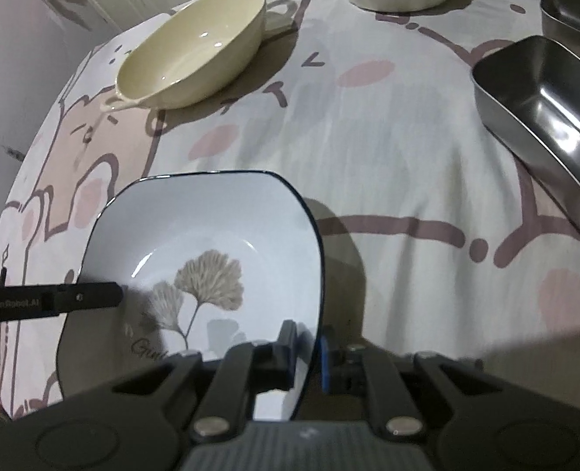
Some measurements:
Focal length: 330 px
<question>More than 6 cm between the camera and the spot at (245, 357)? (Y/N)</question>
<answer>Y</answer>
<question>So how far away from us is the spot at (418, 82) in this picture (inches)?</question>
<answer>8.9 in</answer>
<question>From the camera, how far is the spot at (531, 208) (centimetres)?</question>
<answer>16.3 cm</answer>
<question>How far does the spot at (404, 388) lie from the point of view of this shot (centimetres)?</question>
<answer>6.7 cm</answer>
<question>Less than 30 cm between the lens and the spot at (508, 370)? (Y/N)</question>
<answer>Y</answer>
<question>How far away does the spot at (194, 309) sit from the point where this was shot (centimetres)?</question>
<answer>19.7 cm</answer>
